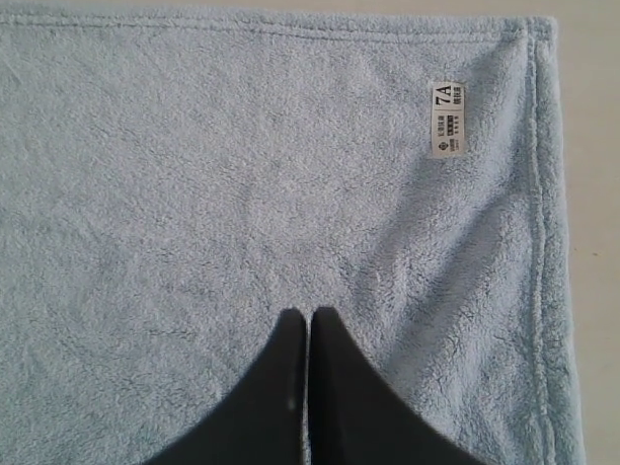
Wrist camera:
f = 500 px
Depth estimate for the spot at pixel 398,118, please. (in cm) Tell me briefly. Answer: It's roughly 32.6 centimeters from the lens.
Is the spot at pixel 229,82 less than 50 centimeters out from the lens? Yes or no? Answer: Yes.
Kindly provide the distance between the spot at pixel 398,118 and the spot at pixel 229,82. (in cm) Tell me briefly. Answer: Around 11.6 centimeters, point to point.
